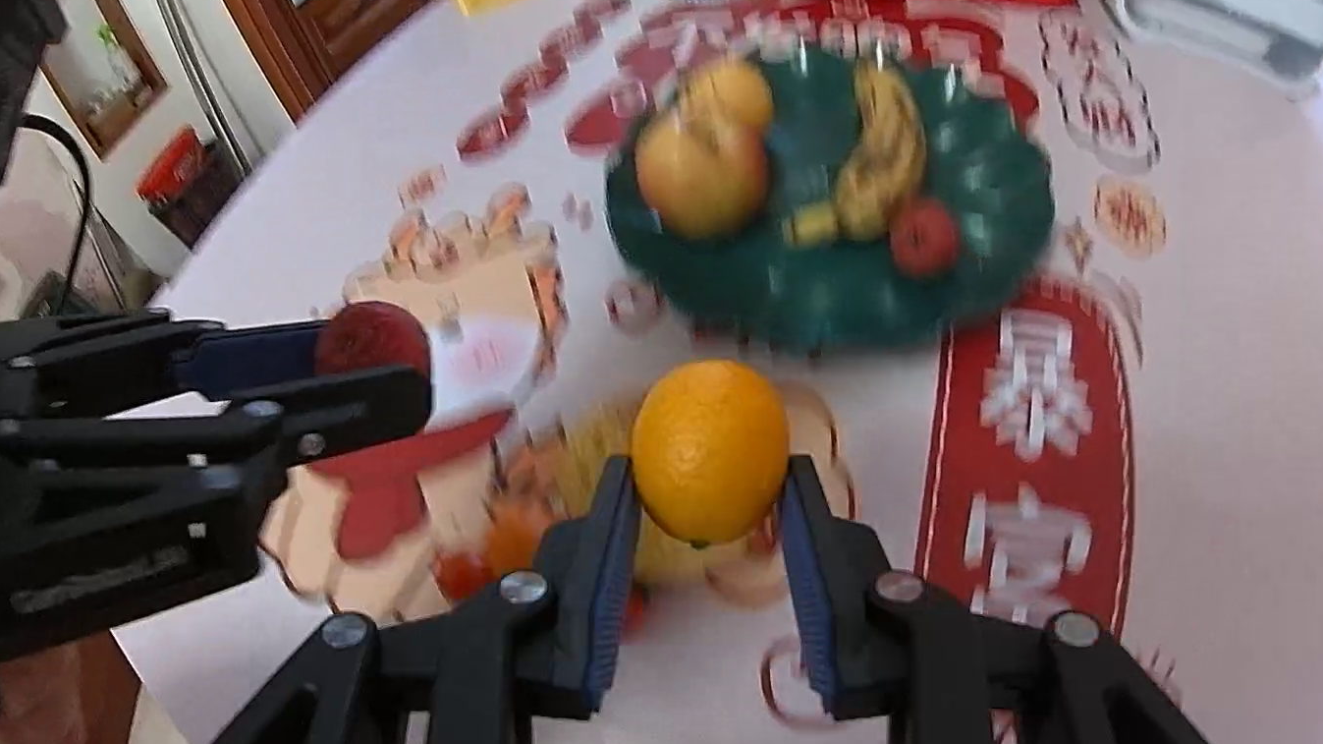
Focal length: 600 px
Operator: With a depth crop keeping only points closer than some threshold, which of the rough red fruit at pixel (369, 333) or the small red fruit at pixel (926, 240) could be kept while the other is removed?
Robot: the rough red fruit
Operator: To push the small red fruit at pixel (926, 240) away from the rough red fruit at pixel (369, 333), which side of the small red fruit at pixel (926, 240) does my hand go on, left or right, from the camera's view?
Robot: left
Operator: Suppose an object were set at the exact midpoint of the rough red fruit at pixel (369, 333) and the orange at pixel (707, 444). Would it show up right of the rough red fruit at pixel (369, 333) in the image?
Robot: yes
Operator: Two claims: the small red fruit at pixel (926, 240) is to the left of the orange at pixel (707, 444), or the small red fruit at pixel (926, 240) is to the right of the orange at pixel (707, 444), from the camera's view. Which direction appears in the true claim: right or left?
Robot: right
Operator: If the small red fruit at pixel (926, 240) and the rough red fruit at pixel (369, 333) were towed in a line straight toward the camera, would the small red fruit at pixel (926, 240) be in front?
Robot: no
